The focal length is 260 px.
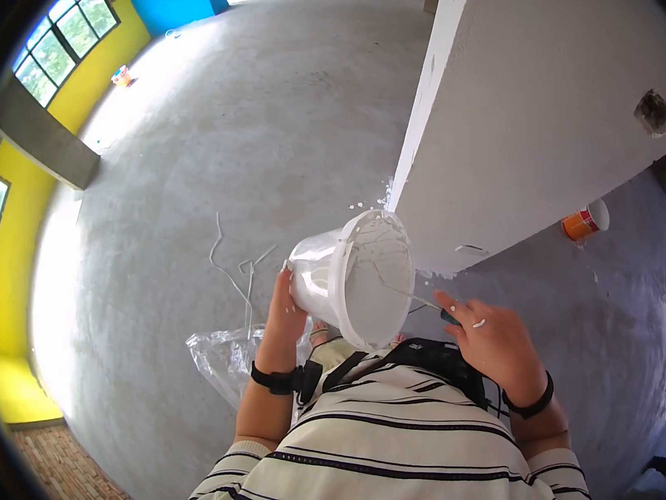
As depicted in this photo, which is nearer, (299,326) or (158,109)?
(299,326)

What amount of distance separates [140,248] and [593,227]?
3320 mm

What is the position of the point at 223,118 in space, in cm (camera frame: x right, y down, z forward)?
(-92.9, -108.0, 178.0)

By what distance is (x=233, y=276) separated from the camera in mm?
1446

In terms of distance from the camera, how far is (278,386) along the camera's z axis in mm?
342

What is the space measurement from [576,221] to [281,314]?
1936 millimetres

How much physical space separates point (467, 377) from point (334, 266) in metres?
0.314

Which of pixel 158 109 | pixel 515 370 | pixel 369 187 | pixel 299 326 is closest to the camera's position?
pixel 515 370

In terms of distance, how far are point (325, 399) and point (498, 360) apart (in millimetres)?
229

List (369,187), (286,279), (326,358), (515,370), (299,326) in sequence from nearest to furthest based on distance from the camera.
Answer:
(515,370) → (286,279) → (299,326) → (326,358) → (369,187)

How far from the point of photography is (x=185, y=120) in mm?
1802

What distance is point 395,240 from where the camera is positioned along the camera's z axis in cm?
37.2

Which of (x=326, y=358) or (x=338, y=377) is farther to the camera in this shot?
(x=326, y=358)

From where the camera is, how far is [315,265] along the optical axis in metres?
0.313

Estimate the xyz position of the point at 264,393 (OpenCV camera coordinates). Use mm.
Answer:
(-107, 214, 333)

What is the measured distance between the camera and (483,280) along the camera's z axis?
137.5 centimetres

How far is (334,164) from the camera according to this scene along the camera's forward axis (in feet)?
5.410

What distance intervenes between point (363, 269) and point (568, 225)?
1.859 m

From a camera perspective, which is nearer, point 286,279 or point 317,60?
point 286,279

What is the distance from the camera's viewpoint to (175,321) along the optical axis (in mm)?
1437

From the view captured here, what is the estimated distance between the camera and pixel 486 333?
9.28 inches

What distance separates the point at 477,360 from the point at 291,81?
93.36 inches

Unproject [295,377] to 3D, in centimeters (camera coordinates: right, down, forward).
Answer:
(-6.2, 19.8, 36.3)
